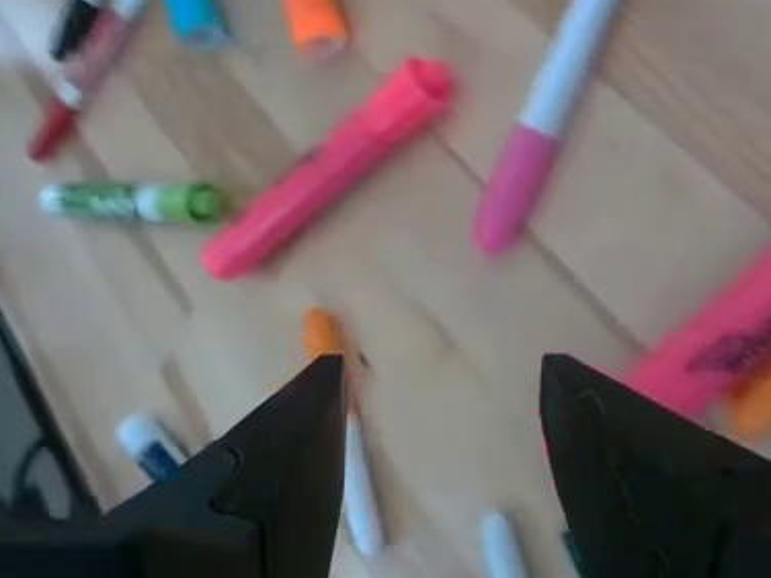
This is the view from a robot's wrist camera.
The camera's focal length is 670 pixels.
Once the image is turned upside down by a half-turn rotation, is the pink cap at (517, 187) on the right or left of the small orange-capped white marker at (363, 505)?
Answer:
left
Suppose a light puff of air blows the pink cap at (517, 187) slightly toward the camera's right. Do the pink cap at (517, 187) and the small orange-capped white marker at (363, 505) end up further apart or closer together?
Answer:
further apart
